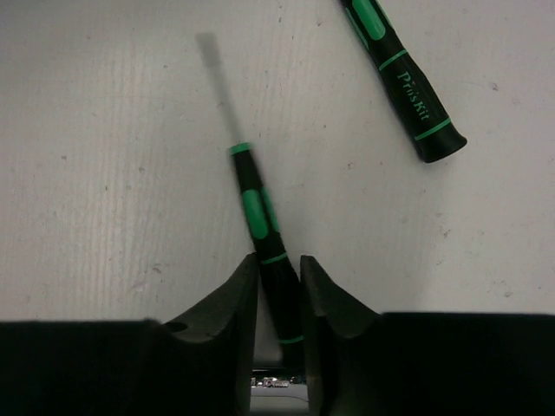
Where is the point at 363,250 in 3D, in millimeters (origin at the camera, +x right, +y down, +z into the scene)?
(39, 19, 161)

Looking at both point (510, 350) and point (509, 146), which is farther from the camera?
point (509, 146)

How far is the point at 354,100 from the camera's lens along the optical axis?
0.506 ft

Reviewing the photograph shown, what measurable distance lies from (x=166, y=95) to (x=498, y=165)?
160mm

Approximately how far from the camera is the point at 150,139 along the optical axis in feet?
0.47

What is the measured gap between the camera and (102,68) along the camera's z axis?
0.14 meters

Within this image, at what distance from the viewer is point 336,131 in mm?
154

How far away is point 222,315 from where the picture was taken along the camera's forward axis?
0.09m

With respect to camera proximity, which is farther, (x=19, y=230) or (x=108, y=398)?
(x=19, y=230)

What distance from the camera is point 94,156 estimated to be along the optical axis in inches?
5.55

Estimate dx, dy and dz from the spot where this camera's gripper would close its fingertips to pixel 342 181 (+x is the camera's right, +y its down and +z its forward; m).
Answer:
(0.030, -0.036, 0.008)

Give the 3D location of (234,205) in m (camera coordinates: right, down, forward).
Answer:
(-0.021, -0.002, 0.151)

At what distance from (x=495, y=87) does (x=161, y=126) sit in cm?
15.7

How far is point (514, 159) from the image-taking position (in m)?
0.17

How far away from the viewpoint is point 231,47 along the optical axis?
145 mm

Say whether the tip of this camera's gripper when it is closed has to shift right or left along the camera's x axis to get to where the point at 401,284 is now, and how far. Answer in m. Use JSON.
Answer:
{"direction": "right", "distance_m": 0.060}

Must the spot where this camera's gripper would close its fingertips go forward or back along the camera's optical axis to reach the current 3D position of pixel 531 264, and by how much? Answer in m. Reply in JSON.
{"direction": "forward", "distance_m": 0.025}

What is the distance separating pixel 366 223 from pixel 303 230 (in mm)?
30

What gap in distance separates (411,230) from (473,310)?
0.181ft

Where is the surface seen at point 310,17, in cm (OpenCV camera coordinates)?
(1.3, -8.4, 14.8)

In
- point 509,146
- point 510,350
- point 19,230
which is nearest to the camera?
point 510,350

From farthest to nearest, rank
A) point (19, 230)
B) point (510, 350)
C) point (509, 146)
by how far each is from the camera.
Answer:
point (509, 146) → point (19, 230) → point (510, 350)

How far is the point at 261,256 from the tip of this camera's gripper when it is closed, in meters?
0.007

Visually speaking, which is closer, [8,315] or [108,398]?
[108,398]

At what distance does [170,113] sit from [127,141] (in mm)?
22

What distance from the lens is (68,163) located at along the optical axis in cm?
14.0

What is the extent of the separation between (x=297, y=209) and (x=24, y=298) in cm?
12.2
